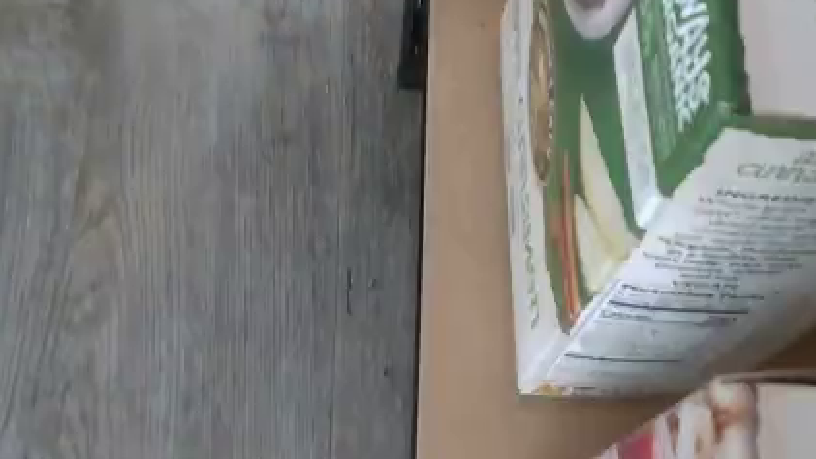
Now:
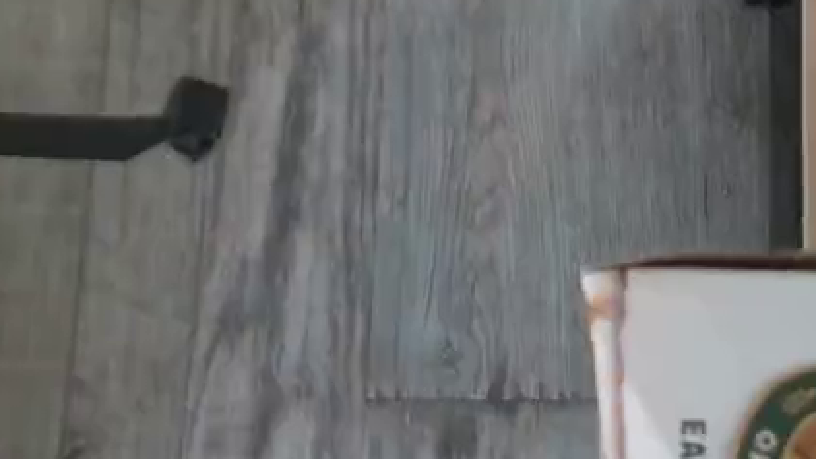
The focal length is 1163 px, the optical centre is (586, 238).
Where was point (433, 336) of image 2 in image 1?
[9, 455]
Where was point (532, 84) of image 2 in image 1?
[153, 168]
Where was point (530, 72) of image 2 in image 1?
[152, 156]
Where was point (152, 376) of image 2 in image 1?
out of view
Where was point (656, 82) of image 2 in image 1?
[297, 169]
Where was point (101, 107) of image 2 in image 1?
out of view
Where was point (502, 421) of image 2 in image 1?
out of view
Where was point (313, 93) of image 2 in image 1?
out of view
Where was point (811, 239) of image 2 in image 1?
[426, 325]
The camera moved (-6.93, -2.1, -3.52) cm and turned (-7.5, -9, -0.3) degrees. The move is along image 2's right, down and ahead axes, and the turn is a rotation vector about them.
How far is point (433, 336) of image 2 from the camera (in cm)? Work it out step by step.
Match in image 1: (9, 455)
Lens distortion: small
Corrected for the turn = (9, 455) rotated by (7.5, 9, 0.3) degrees = (228, 289)
Shift in x = 228 − 433 = -205 px
Pixels from centre = 228 − 586 = -358 px
Depth = (focal length × move right − pixels from centre × move ahead) ÷ shift = (1163 × (-6.93) − (-358) × (-3.52)) ÷ (-205) = (-8059.59 − 1260.16) ÷ (-205) = -9319.75 ÷ (-205) = 45.5 cm
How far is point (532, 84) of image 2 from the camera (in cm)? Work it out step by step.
Match in image 1: (153, 168)
Lens distortion: small
Corrected for the turn = (153, 168) rotated by (7.5, 9, 0.3) degrees = (347, 18)
Shift in x = 347 − 532 = -185 px
Pixels from centre = 347 − 586 = -239 px
Depth = (focal length × move right − pixels from centre × move ahead) ÷ shift = (1163 × (-6.93) − (-239) × (-3.52)) ÷ (-185) = (-8059.59 − 841.28) ÷ (-185) = -8900.87 ÷ (-185) = 48.1 cm
